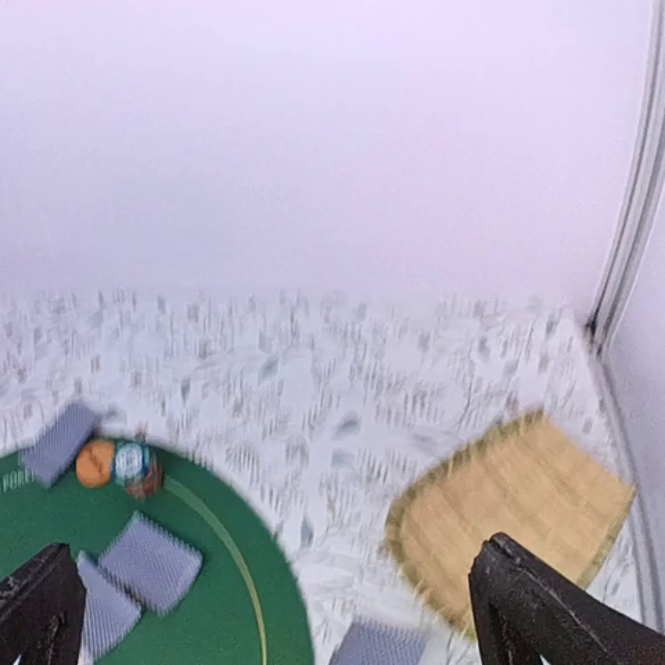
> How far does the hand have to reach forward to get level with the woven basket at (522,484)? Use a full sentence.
Along the gripper's pointing direction, the woven basket at (522,484) lies ahead of the fingertips by 8.0 inches.
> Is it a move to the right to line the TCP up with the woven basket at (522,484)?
yes
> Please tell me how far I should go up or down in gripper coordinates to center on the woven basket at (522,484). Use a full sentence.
The up/down offset of the woven basket at (522,484) from the tool axis, in the gripper's frame, is 7.3 inches down.
